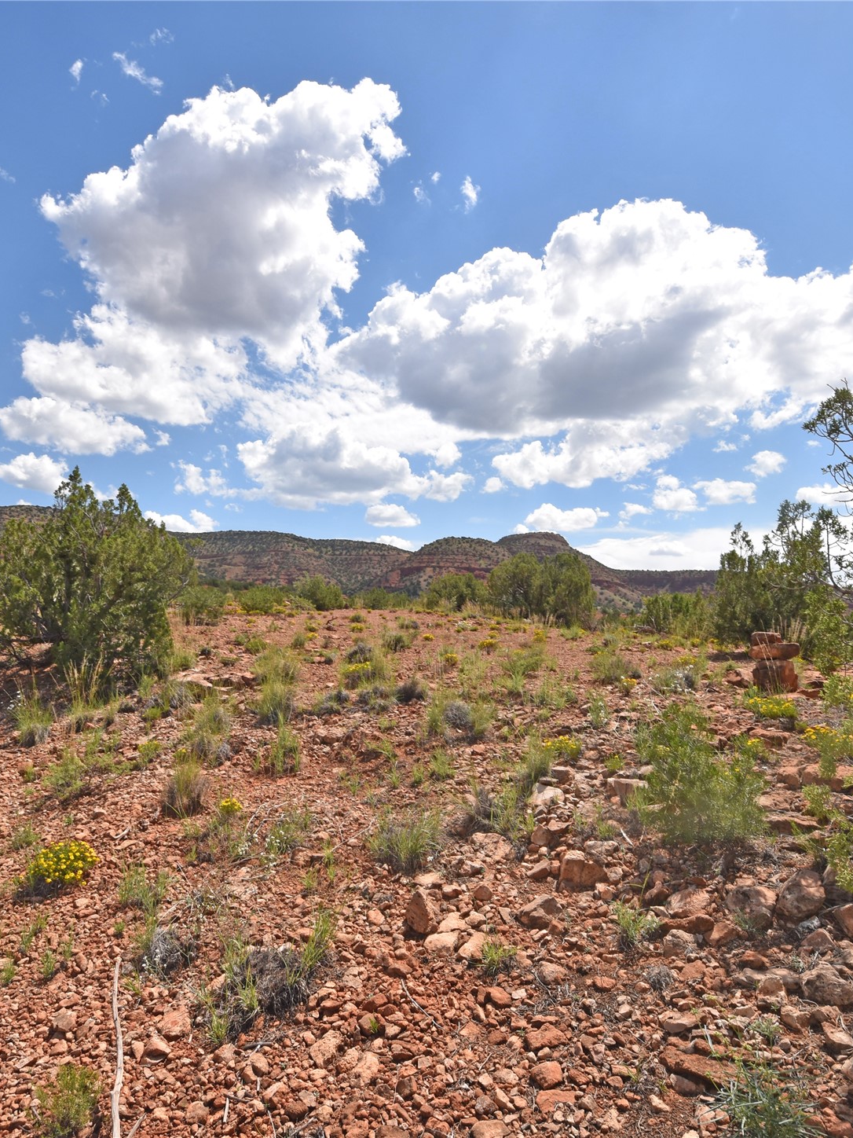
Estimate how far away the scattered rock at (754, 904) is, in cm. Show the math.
Opposite edges: (724, 904), (775, 904)
True size ≈ 31.2 cm
Size in the image = 775 - 724 = 51 px
Focal length ≈ 600 px
Depth = focal length · true size / size in the image = 600 · 31.2 / 51 = 367.1 cm
